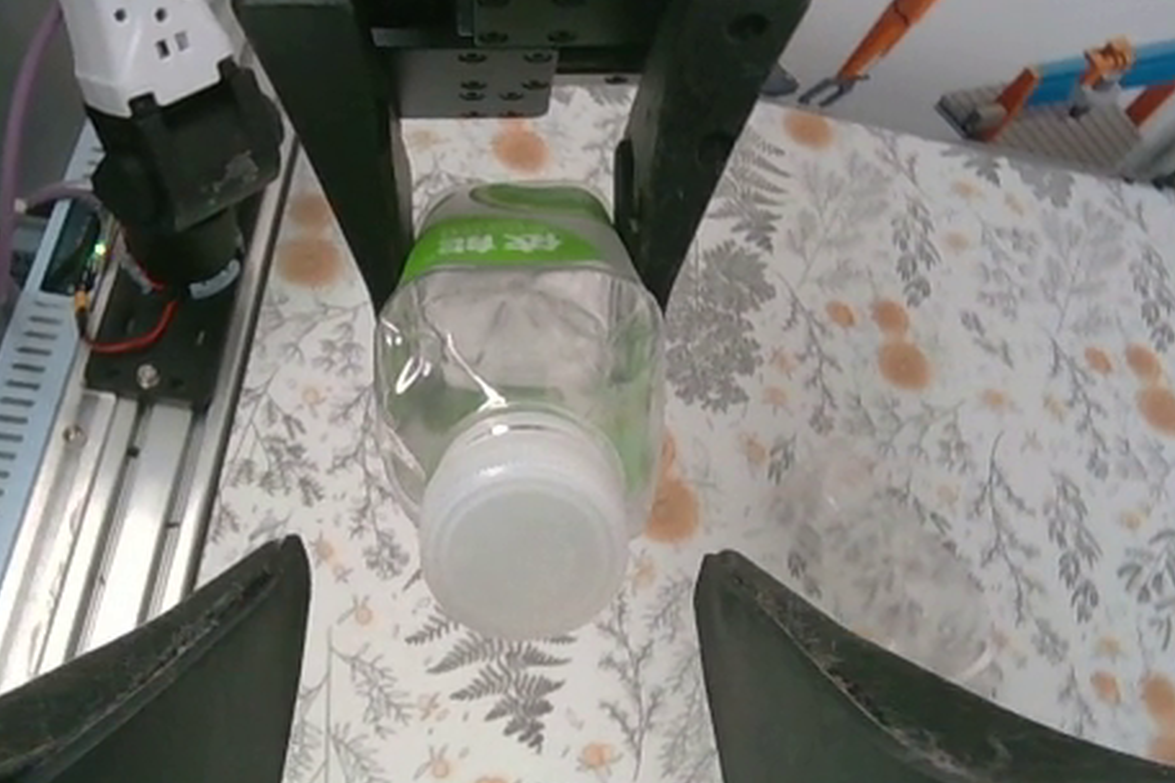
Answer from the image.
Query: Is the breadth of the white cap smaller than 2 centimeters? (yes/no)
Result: No
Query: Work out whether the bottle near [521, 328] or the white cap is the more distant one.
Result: The bottle
